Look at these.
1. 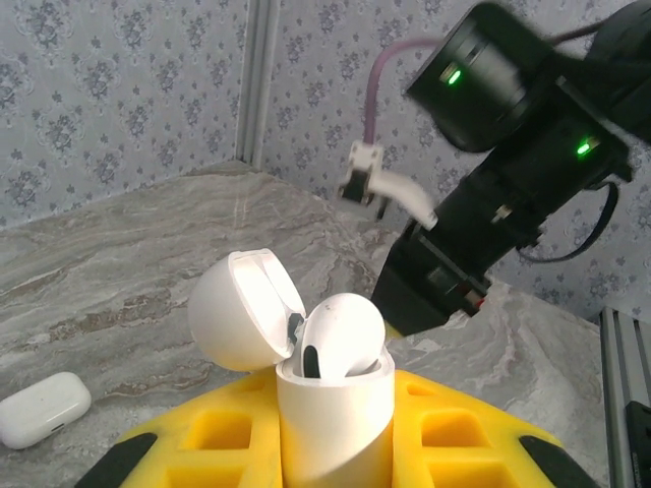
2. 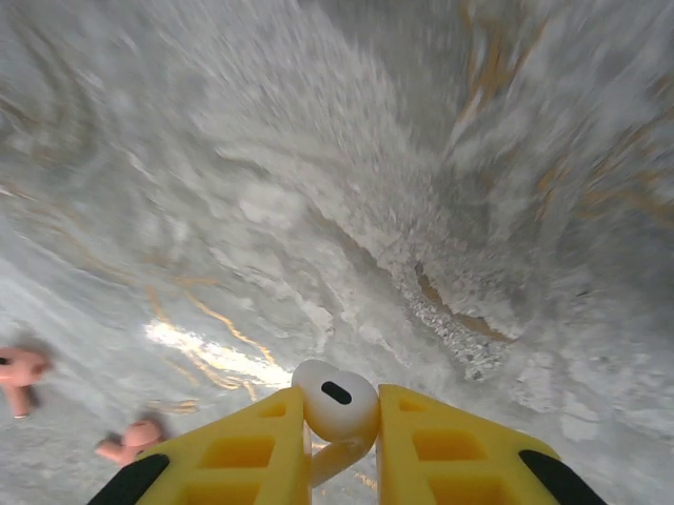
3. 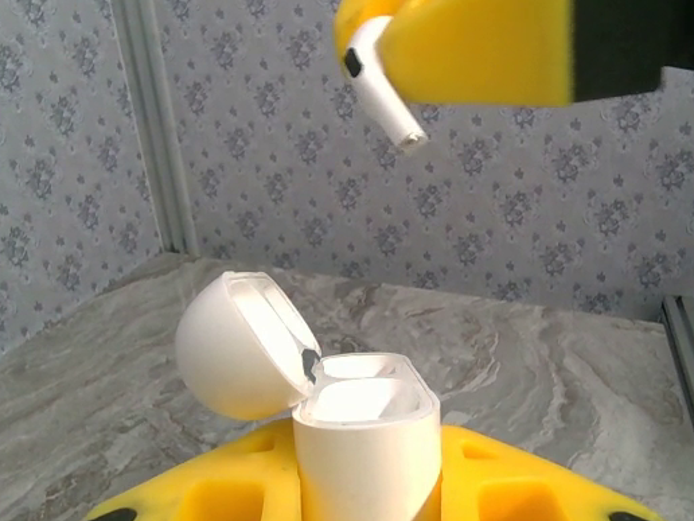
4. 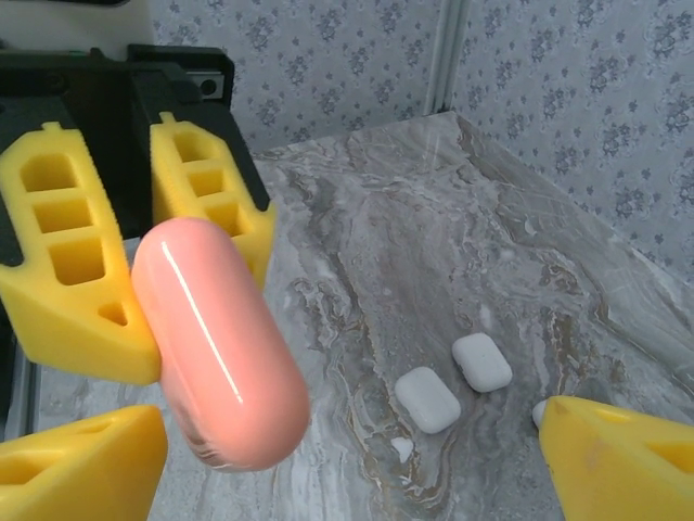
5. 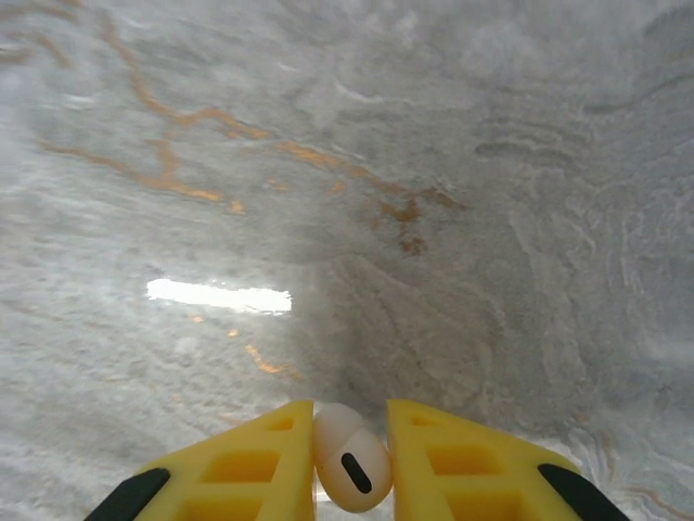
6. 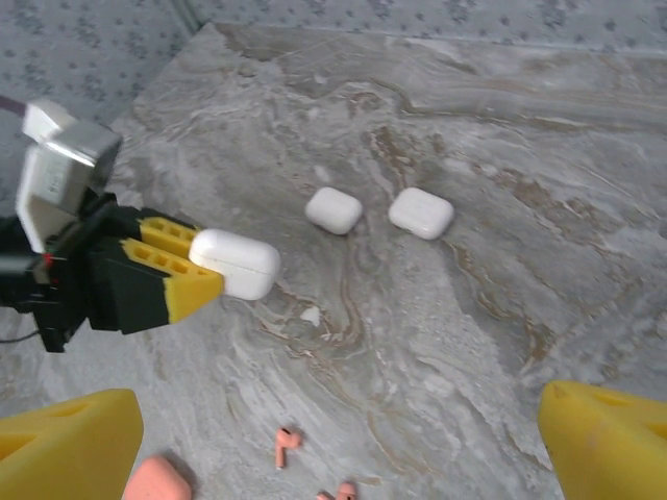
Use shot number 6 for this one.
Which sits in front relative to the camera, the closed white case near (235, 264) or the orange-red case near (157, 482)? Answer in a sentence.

Comparing the closed white case near (235, 264) and the orange-red case near (157, 482), the smaller distance from the camera belongs to the closed white case.

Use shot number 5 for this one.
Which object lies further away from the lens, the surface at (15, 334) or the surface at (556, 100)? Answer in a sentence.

Comparing the surface at (15, 334) with the surface at (556, 100), the object at greater depth is the surface at (15, 334).

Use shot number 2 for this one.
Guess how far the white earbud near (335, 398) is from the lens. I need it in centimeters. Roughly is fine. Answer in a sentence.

The z-distance from the camera to the white earbud near (335, 398) is 9 cm.

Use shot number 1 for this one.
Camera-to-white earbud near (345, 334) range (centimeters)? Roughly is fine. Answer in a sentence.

The depth at the white earbud near (345, 334) is 7 cm.

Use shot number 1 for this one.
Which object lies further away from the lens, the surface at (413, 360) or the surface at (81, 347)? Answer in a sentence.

Between the surface at (81, 347) and the surface at (413, 360), the one that lies farther from the camera is the surface at (413, 360).

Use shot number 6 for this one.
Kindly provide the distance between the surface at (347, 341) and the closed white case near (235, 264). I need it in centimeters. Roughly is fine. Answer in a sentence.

The 3D distance between the surface at (347, 341) and the closed white case near (235, 264) comes to 15 cm.

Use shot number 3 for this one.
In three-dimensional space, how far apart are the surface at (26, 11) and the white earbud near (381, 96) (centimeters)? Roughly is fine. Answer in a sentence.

The Euclidean distance from the surface at (26, 11) to the white earbud near (381, 96) measures 68 cm.

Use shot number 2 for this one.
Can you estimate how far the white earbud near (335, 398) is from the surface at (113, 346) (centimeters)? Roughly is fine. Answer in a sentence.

Measured point to point, the surface at (113, 346) and the white earbud near (335, 398) are 12 cm apart.

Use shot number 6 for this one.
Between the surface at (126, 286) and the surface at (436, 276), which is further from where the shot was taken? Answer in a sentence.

When the surface at (436, 276) and the surface at (126, 286) are compared by camera distance, the farther is the surface at (436, 276).

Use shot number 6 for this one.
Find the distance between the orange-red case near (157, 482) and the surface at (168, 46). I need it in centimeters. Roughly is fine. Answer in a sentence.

The straight-line distance between the orange-red case near (157, 482) and the surface at (168, 46) is 77 cm.

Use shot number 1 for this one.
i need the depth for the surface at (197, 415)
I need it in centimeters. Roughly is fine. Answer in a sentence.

Along the camera's viewing axis, the surface at (197, 415) is 7 cm out.

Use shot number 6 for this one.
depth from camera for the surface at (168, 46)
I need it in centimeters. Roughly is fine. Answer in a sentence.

From the lens, the surface at (168, 46) is about 79 cm away.

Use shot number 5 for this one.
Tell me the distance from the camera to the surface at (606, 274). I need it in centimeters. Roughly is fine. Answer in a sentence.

The distance between the lens and the surface at (606, 274) is 8 cm.

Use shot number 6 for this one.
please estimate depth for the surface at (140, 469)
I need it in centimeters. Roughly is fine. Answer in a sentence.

The camera sees the surface at (140, 469) at a depth of 35 cm.

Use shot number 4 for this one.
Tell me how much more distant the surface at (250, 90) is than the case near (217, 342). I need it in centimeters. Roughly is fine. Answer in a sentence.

The depth of the surface at (250, 90) minus the depth of the case near (217, 342) comes out to 62 cm.

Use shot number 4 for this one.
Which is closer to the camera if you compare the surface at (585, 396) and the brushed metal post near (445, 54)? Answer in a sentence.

Comparing the surface at (585, 396) with the brushed metal post near (445, 54), the nearer to the camera is the surface at (585, 396).

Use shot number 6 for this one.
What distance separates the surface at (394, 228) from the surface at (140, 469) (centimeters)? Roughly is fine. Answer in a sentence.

The segment joining the surface at (394, 228) and the surface at (140, 469) has a length of 32 cm.

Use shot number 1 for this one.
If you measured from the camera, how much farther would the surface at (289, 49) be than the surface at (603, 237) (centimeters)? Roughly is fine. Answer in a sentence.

The additional distance from the camera to the surface at (289, 49), beyond the surface at (603, 237), is 15 cm.

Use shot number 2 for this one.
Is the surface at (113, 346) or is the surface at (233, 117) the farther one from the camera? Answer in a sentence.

Out of the surface at (113, 346) and the surface at (233, 117), the one further from the camera is the surface at (113, 346).

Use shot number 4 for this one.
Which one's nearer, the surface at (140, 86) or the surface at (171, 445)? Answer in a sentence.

Out of the surface at (140, 86) and the surface at (171, 445), closest to the camera is the surface at (140, 86).

